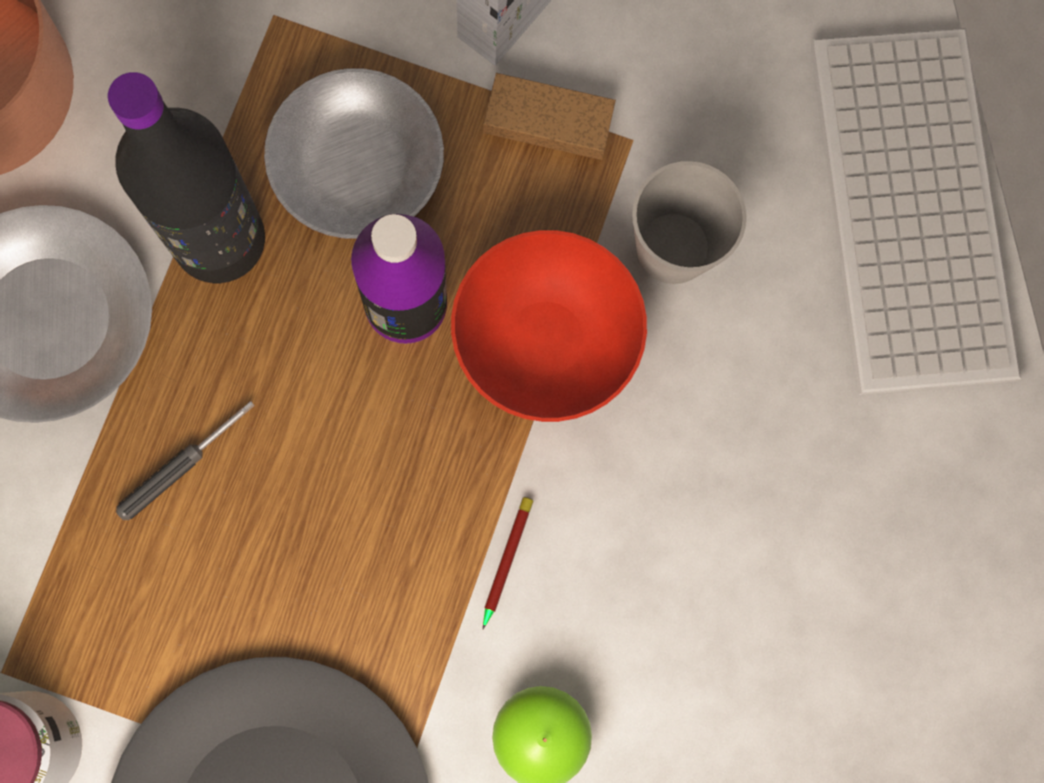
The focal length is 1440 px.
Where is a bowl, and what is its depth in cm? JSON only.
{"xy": [352, 151], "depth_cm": 117.6}
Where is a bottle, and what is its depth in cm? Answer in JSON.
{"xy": [401, 277], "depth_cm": 100.3}
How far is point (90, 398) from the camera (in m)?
1.116
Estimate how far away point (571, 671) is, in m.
1.112
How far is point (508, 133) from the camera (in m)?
1.175
